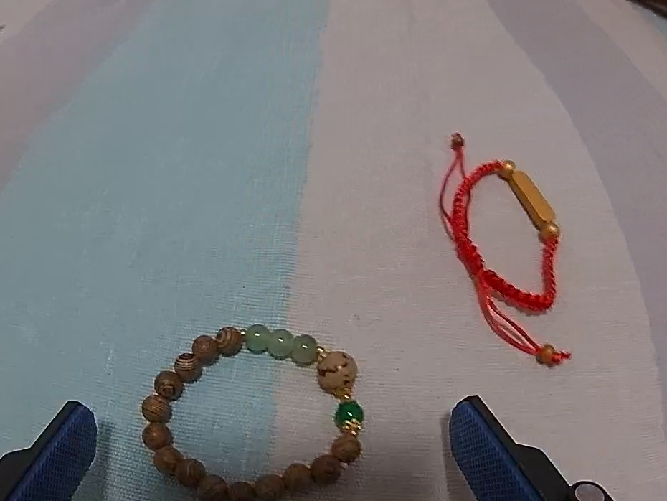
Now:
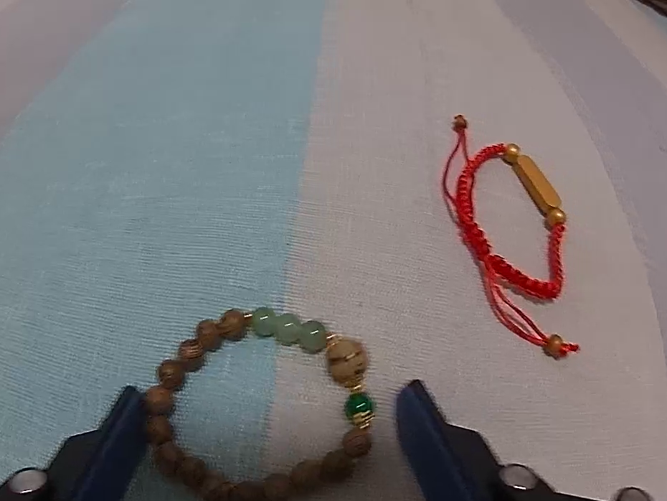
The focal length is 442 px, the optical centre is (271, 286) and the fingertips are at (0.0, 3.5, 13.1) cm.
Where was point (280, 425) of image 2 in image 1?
[273, 431]
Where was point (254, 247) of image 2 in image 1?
[254, 267]
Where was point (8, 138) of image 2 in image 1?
[22, 164]
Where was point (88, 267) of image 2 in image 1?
[96, 288]
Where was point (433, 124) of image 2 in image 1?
[431, 143]
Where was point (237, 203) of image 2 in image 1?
[238, 225]
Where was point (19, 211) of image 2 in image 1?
[32, 235]
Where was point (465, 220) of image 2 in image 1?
[459, 236]
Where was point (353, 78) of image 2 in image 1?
[352, 100]
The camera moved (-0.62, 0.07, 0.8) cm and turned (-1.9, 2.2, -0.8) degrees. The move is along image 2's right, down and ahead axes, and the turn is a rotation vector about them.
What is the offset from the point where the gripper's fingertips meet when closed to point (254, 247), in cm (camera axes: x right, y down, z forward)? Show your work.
In image 1: (254, 267)
Lens distortion: small
Without the rotation = (254, 267) rotated by (1.9, -2.2, 0.8) degrees = (237, 252)
Disparity in x = 237 - 254 = -17 px
Pixels from centre = 237 - 271 = -34 px
Depth = (focal length × move right - pixels from centre × move ahead) / disparity = (442 × (-0.62) - (-34) × 0.8) / (-17) = (-274.04 - (-27.2)) / (-17) = -246.84 / (-17) = 14.5 cm
Right of the camera = (x - centre x) × depth / focal length = (254 - 271) × 14.5 / 442 = -0.6 cm
Down from the camera = (y - centre y) × depth / focal length = (247 - 286) × 14.5 / 442 = -1.3 cm
From the fingertips = (right, down, depth) - fingertips = (-0.6, -1.3, 14.5) - (0.0, 3.5, 13.1) = (-0.6, -4.8, 1.4) cm
Would closing now pinch that exact spot? no
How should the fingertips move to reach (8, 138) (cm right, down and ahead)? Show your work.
In image 1: (22, 164)
Lens distortion: too large to triangulate
Depth ≈ 18.0 cm
Right of the camera ≈ -12.9 cm
Down from the camera ≈ -7.2 cm
From the fingertips = (right, down, depth) - fingertips = (-12.9, -7.2, 18.0) - (0.0, 3.5, 13.1) = (-12.9, -10.7, 4.9) cm
Would closing now pinch that exact spot? no
